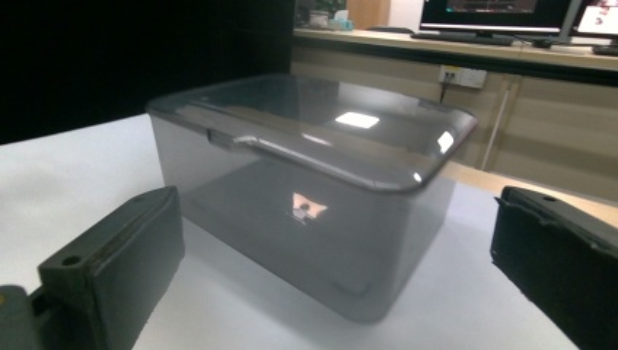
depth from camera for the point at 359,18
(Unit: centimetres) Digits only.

362.0

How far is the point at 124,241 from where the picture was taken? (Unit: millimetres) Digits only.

65

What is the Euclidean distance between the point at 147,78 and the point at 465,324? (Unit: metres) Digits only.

1.407

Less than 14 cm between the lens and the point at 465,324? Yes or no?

no

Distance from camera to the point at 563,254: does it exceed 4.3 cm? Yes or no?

yes

